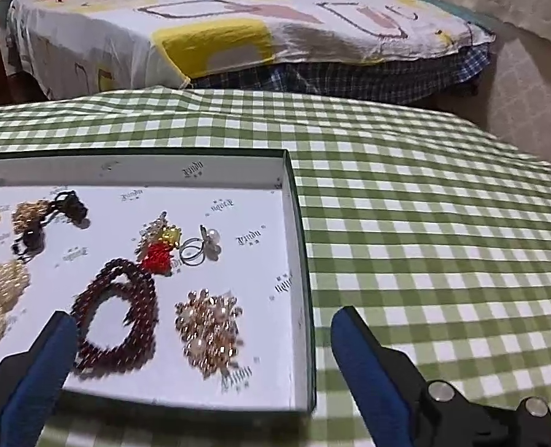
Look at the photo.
Prompt: Would you say the spot at pixel column 289, row 45 is behind the spot at pixel column 35, row 83, depth-wise, from the camera's view?
Response: no

Prompt: Would you say the spot at pixel column 318, row 137 is behind the spot at pixel column 351, row 336, depth-wise, from the camera's view?
Response: yes

Prompt: Would you say the spot at pixel column 484, row 218 is behind the spot at pixel column 22, row 374, depth-wise, from the camera's view?
Response: yes

Prompt: Depth estimate for the spot at pixel column 397, row 233, please. Give it in cm. Roughly is fine.
Response: Depth: 29 cm.

Prompt: Give an estimate of the distance between the spot at pixel column 318, row 137 and the spot at pixel column 289, row 45. Give it in cm. Roughly is fine.
Response: About 36 cm apart.

